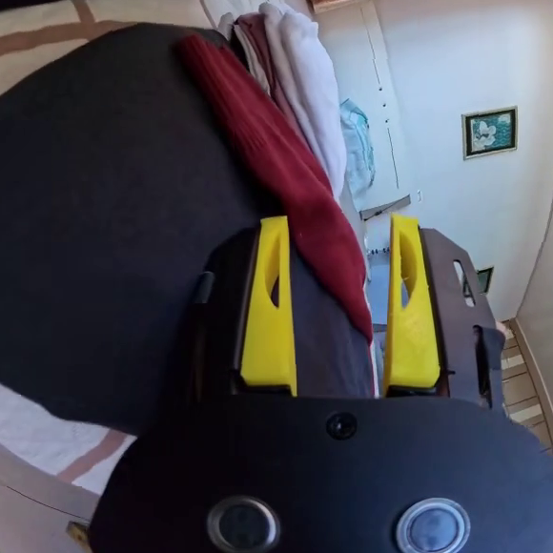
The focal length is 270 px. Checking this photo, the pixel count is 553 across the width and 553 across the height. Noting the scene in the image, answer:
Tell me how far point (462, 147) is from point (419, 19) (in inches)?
56.79

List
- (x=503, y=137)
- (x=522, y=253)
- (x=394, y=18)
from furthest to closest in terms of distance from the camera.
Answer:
(x=522, y=253) → (x=503, y=137) → (x=394, y=18)

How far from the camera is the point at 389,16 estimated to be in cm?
147.4

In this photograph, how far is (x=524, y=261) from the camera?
10.108ft

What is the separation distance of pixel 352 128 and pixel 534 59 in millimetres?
2342

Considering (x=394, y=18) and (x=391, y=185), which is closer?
(x=394, y=18)

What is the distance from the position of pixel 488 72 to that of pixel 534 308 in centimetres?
404.1

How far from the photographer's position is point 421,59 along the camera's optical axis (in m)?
1.68

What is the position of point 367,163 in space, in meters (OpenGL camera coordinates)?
(0.764, 0.950, -2.049)

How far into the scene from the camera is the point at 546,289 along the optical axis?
9.478ft

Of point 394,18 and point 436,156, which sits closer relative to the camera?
point 394,18

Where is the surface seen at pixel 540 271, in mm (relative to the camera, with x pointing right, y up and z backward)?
(4200, -161, -3004)

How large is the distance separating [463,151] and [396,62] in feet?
4.08

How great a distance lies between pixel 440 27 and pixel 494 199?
7.114ft

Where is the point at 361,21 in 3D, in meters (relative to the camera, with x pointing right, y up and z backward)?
(0.653, 2.191, -1.543)

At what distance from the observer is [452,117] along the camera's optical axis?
1997 mm

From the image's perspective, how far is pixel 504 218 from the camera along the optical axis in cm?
264.4

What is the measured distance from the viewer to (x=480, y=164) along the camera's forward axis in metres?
2.25

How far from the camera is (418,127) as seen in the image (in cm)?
215.0

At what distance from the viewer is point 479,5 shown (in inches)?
43.68

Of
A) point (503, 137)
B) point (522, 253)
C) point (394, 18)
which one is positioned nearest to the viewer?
point (394, 18)

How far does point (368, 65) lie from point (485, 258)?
314.1cm

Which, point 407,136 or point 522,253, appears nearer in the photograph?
point 407,136
